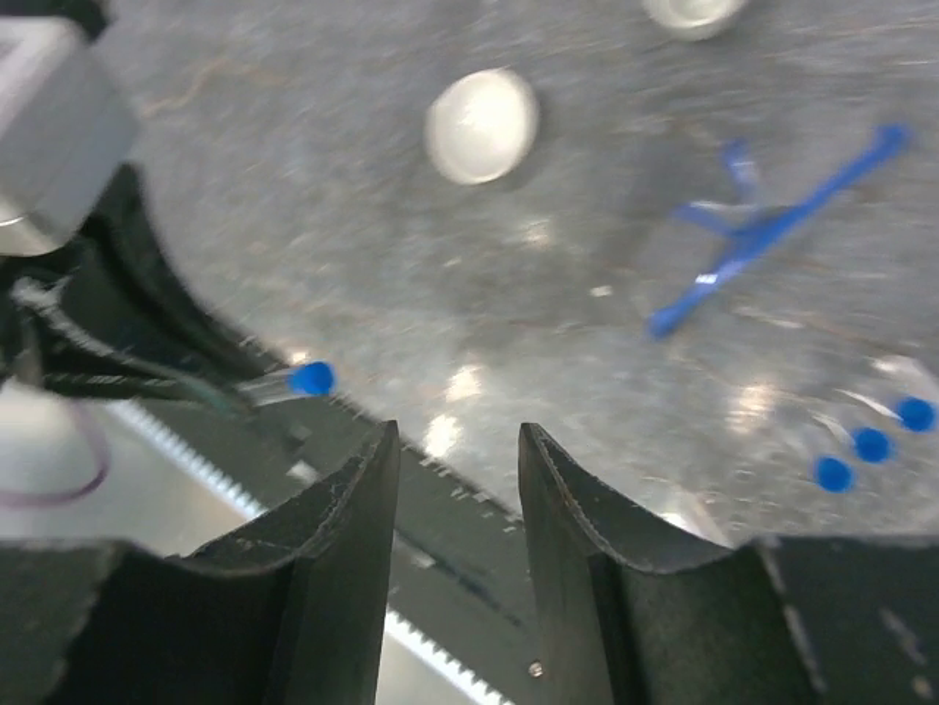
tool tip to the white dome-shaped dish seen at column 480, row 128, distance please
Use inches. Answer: 10.1 in
